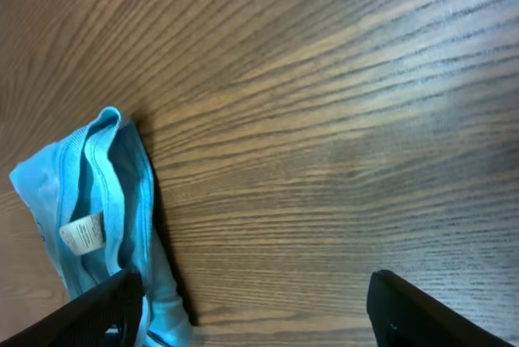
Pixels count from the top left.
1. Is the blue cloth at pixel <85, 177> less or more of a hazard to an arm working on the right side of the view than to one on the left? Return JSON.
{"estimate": "less"}
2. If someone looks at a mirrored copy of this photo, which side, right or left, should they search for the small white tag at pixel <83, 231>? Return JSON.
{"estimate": "right"}
